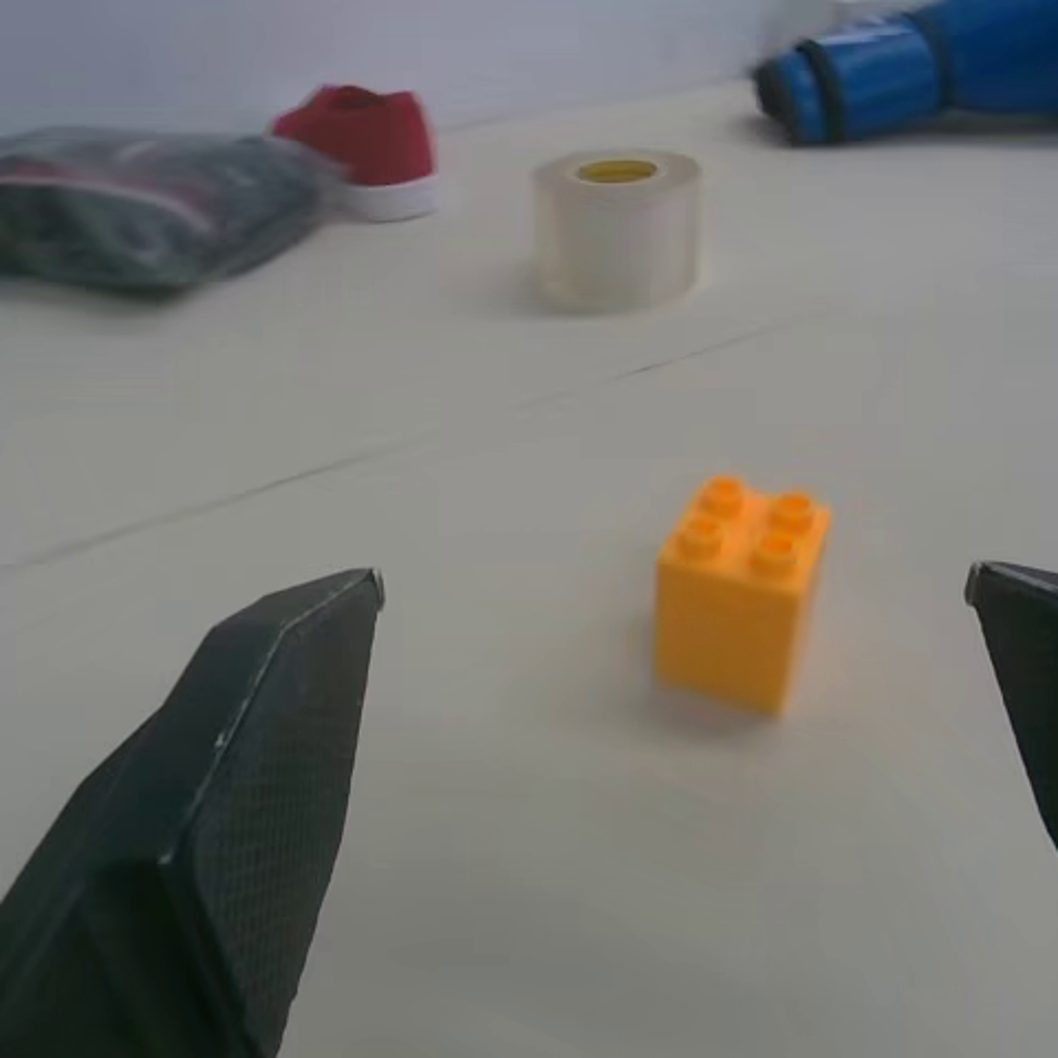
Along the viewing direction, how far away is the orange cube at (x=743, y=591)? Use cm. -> About 17.9 cm.
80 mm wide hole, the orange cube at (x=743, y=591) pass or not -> Yes.
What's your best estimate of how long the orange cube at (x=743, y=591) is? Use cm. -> About 4.8 cm.
